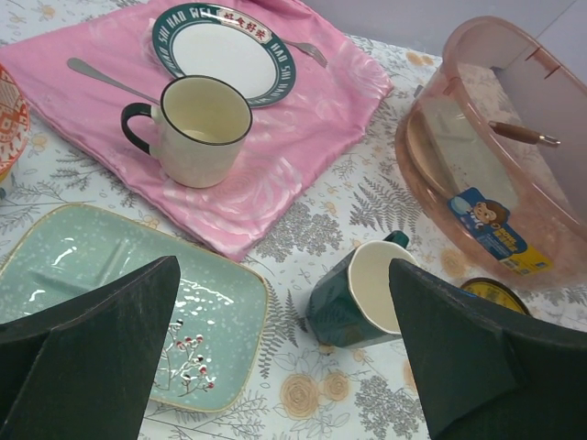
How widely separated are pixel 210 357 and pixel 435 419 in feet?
0.821

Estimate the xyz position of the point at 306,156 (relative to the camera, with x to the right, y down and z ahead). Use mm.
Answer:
(26, -86, 459)

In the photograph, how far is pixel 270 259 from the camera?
39.7 cm

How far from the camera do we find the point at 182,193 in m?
0.382

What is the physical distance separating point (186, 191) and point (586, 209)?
28.07 inches

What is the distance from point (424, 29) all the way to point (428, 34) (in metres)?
0.019

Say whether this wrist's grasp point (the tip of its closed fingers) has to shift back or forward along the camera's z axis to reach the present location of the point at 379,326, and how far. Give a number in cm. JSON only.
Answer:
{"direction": "forward", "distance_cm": 12.8}

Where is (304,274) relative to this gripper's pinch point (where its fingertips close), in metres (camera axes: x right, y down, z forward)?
(0.022, 0.039, 0.255)

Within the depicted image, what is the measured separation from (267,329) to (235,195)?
149mm

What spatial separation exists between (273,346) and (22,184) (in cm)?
28.7

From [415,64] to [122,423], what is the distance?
782 mm

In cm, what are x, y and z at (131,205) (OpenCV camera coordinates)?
(-15.9, -1.8, 36.8)

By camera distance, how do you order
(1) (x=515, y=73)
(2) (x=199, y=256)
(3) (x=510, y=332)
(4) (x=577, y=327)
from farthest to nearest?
(1) (x=515, y=73), (4) (x=577, y=327), (2) (x=199, y=256), (3) (x=510, y=332)

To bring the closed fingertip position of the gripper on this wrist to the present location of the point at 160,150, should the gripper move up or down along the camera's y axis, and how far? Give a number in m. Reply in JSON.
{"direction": "up", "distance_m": 0.093}

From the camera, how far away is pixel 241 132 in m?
0.371

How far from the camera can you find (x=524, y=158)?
0.701 m

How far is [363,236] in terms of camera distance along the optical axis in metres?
0.462

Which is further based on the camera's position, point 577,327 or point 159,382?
point 577,327

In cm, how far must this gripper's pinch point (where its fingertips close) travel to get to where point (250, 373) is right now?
19.9

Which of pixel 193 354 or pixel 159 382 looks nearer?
pixel 159 382

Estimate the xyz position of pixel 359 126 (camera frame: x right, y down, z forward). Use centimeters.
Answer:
(10.5, -14.0, 51.8)

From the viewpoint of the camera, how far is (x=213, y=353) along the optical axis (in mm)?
323

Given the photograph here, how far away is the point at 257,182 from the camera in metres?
0.418

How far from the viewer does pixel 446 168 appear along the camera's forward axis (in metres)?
0.506

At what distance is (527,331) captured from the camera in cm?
7.5

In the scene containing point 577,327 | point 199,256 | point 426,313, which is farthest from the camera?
point 577,327
